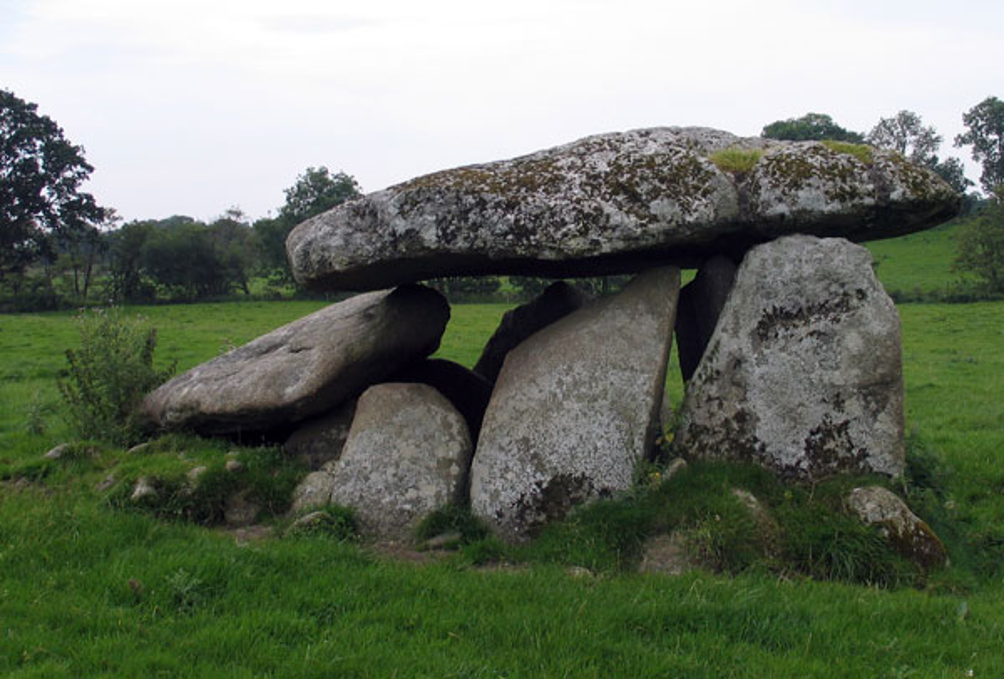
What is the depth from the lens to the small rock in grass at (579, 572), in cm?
679.1
